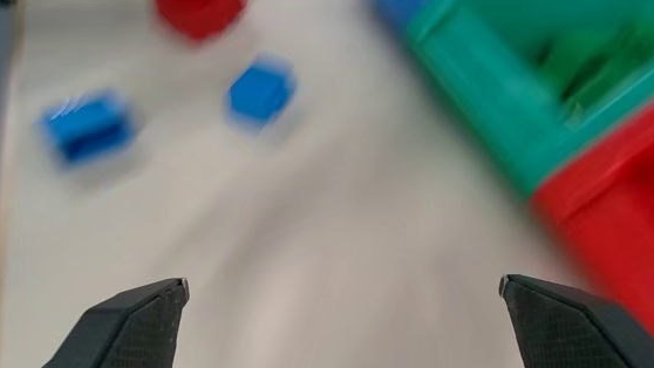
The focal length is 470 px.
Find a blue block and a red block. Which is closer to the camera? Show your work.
Blue block: at (88, 127), depth ≈ 19.4 cm
Red block: at (199, 6), depth ≈ 26.1 cm
Comparison: 19.4 < 26.1
Closer to the camera: blue block
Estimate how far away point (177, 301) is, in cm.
9.6
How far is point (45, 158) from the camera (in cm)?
20.7
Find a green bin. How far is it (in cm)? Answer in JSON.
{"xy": [478, 38], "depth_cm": 21.6}
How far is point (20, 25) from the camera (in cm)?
26.7
